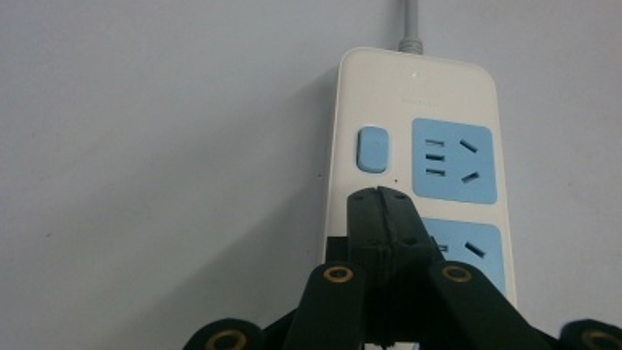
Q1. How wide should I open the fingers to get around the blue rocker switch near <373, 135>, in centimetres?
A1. Approximately 1.2 cm

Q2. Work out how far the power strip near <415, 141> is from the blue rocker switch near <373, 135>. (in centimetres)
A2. Approximately 1.8 cm

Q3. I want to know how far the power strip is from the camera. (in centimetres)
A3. Approximately 14.3 cm

